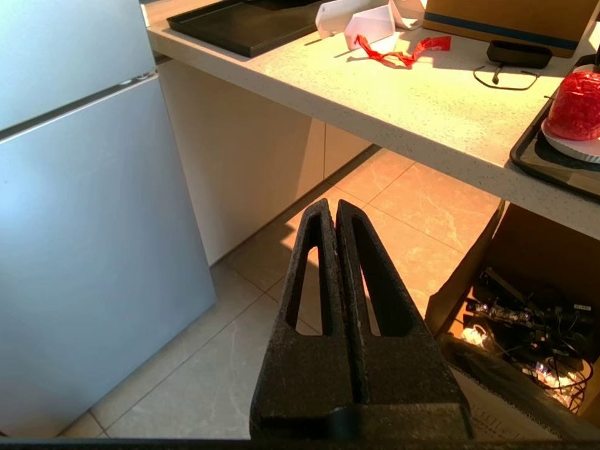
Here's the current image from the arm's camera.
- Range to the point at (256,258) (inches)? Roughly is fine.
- 57 inches
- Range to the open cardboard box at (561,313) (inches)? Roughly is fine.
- 43 inches
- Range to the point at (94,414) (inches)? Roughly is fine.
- 42 inches
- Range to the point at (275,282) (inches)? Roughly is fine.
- 54 inches
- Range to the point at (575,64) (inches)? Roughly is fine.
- 25 inches
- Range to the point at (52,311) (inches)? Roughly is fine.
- 33 inches
